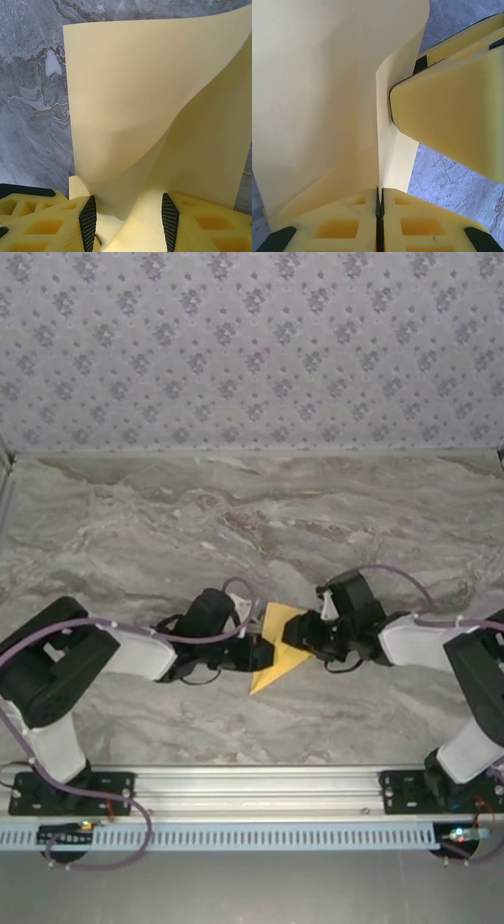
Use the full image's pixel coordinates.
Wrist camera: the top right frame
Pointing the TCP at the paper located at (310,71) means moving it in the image up.
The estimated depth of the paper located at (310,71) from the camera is 3.6 inches.
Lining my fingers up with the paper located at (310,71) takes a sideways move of 1.0 inches to the left.
